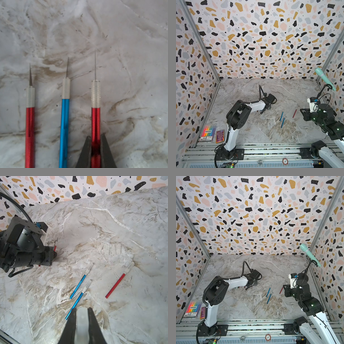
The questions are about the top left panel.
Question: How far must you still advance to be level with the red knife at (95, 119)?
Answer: ~0.7 cm

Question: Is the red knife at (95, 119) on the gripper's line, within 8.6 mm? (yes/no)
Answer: no

